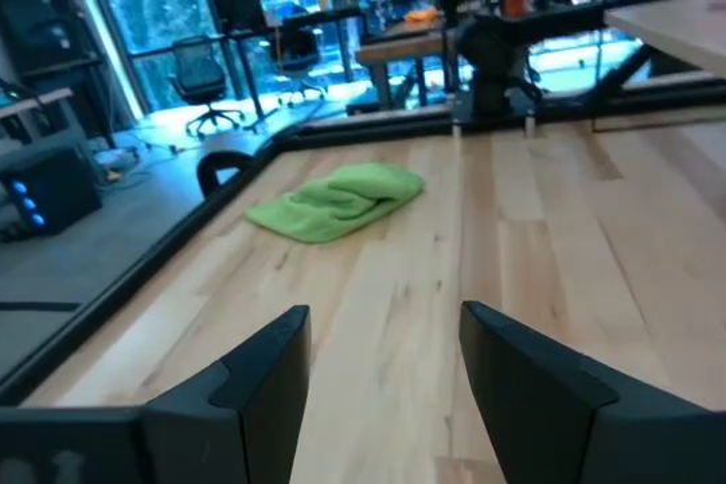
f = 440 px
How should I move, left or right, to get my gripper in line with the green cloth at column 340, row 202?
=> left
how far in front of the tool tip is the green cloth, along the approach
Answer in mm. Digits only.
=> 357
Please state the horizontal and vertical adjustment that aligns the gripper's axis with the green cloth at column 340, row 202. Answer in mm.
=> left by 14 and down by 59
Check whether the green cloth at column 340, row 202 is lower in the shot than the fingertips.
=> no
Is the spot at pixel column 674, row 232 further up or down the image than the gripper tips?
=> up
